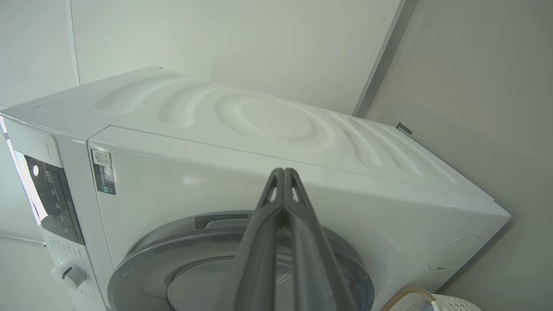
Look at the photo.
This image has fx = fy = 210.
Point (x=376, y=46) vs point (x=490, y=63): is the first one nearer the camera? Write 1 for yes and 0 for no.
=> 0
Please estimate how far point (x=46, y=124) lies from point (x=376, y=46).
=> 959 mm.
Compare point (x=46, y=124) with point (x=107, y=41): which one is closer to the camera?
=> Point (x=46, y=124).
Is distance camera to point (x=100, y=264) smaller than 200 mm? Write 1 for yes and 0 for no.
=> 0
